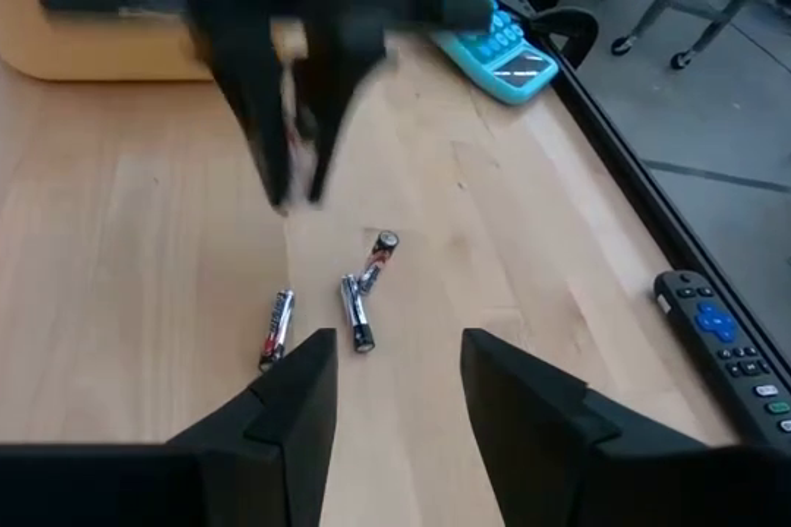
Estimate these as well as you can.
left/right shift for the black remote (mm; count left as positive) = -216
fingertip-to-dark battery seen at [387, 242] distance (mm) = 124
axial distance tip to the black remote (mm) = 147
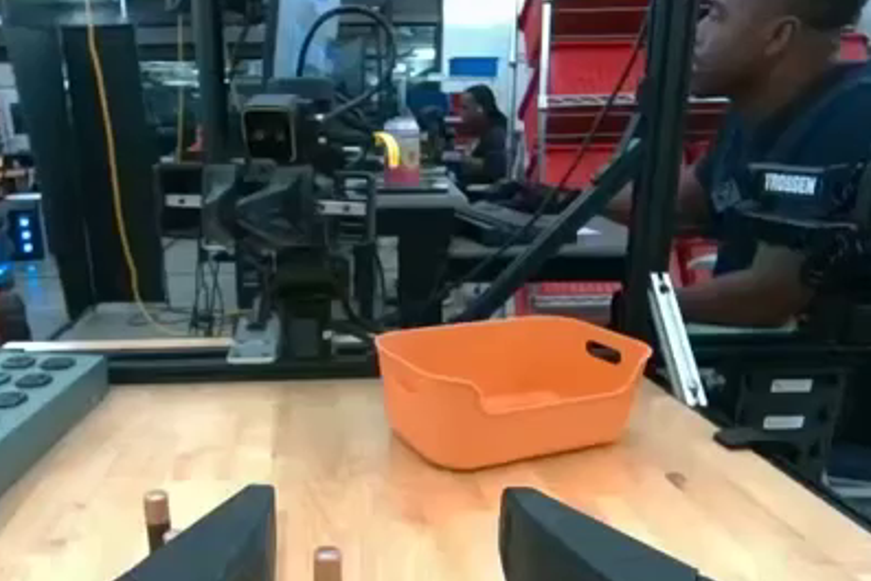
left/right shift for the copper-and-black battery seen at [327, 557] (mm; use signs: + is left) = 16
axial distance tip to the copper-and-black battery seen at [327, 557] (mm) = 224
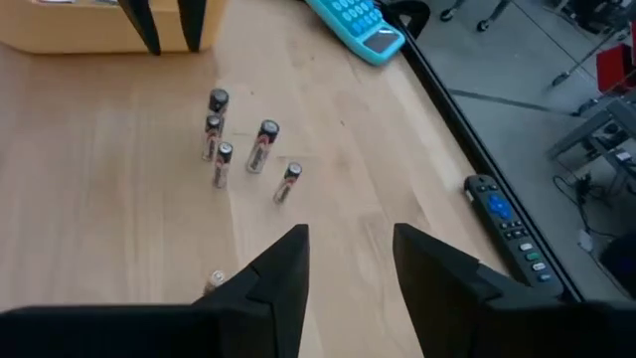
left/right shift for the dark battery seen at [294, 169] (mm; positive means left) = 29
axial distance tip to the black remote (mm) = 189
